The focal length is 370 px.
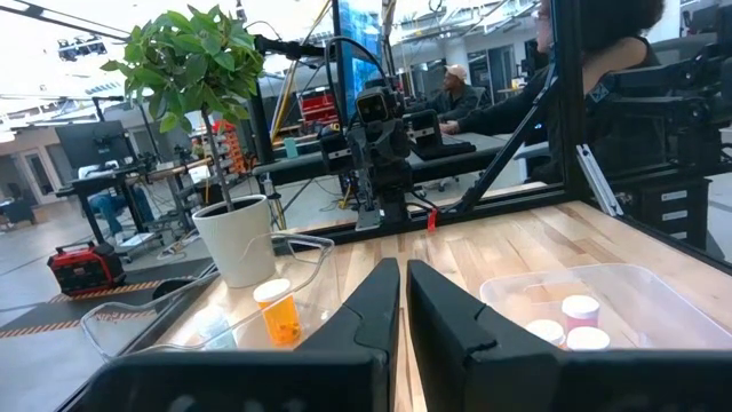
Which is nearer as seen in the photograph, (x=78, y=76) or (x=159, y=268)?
(x=159, y=268)

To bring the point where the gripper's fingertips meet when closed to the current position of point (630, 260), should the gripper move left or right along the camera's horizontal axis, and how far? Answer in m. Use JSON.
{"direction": "right", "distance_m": 0.269}

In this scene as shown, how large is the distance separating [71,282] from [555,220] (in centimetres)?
364.8

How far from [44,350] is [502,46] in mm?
4581

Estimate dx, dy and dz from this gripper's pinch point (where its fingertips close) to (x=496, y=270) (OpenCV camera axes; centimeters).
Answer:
(13.7, 5.1, 31.6)

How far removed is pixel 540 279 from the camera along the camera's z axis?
38.7 cm

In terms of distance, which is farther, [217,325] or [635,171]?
[635,171]

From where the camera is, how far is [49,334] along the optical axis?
7.344 ft

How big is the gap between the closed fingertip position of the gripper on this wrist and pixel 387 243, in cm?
44.7

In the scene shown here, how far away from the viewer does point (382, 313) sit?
0.233 feet

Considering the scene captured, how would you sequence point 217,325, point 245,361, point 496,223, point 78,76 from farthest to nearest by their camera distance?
point 78,76 > point 496,223 > point 217,325 > point 245,361

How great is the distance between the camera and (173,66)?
1.593 feet

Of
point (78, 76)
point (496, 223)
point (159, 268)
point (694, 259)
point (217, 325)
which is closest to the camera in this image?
point (694, 259)

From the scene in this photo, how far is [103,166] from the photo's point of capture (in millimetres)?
3477

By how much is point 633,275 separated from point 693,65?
50.2 cm

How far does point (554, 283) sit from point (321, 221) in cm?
43.7

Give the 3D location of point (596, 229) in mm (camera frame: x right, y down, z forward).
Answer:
(285, 25, 460)

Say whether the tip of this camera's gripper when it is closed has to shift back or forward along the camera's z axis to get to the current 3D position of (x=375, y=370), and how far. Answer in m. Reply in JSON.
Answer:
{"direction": "back", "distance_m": 0.074}

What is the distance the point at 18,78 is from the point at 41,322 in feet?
9.97

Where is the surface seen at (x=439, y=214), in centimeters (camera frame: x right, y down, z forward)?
(11.3, 0.8, 59.6)

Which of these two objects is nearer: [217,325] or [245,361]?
[245,361]

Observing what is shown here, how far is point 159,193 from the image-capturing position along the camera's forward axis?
407.1 cm

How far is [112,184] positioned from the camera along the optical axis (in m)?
3.43

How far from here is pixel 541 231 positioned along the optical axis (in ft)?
1.60

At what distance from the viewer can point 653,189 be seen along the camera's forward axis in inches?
24.97

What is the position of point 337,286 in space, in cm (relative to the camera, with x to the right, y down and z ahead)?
(-4.0, 9.8, 47.3)

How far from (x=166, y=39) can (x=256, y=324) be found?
38.1 centimetres
